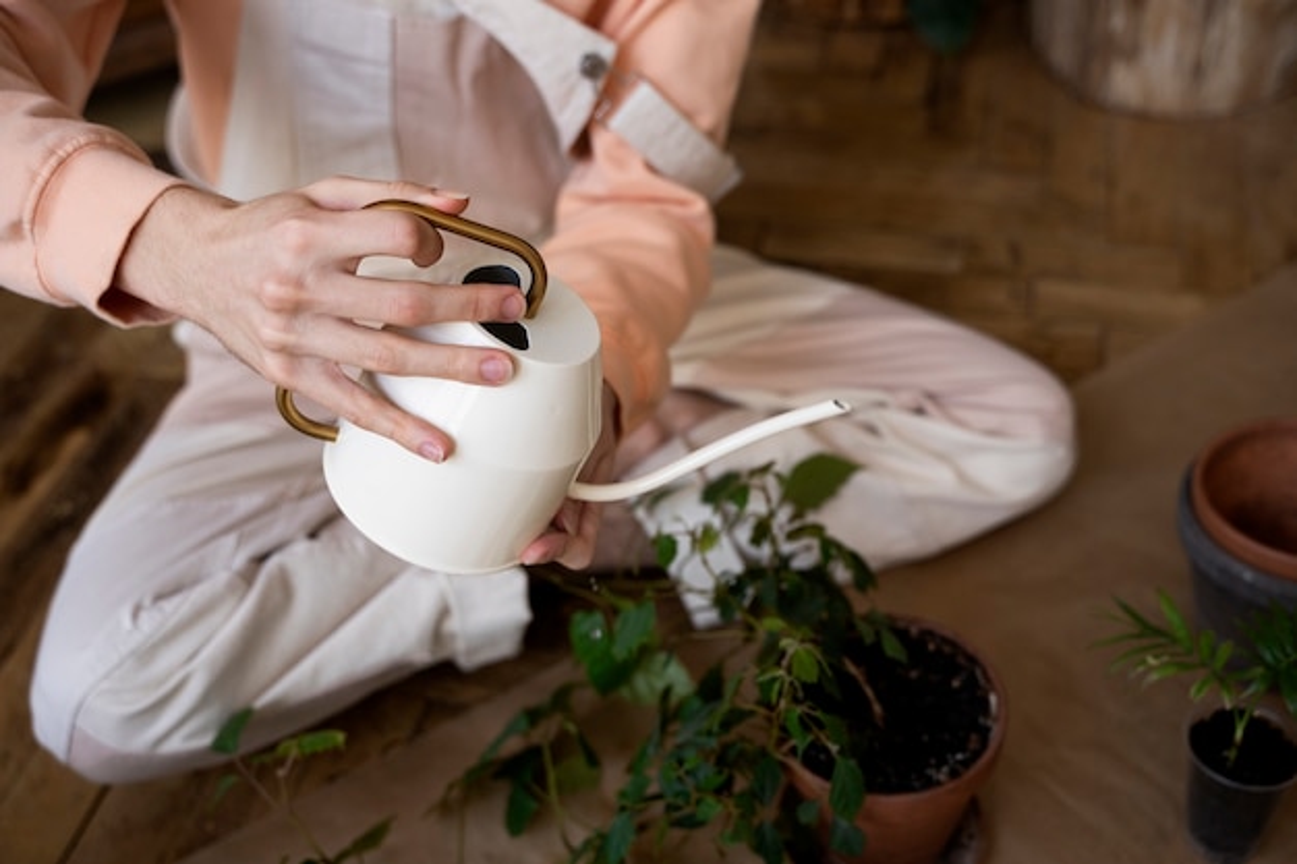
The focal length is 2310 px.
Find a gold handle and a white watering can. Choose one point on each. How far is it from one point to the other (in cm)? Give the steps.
Gold handle: at (454, 228), depth ~ 97.3 cm
White watering can: at (496, 434), depth ~ 101.1 cm
Offset in the image plane ~ 8.8 cm
Depth offset = 101.1 - 97.3 = 3.8 cm
Total distance = sqrt(offset in the image plane**2 + depth offset**2) = sqrt(8.8**2 + 3.8**2) = 9.6 cm
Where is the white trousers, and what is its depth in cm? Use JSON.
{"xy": [363, 616], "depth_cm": 140.6}
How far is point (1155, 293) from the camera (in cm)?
187.3
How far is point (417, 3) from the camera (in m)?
1.336
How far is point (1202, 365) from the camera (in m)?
1.750
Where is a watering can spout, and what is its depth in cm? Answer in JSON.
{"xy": [707, 454], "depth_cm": 104.7}
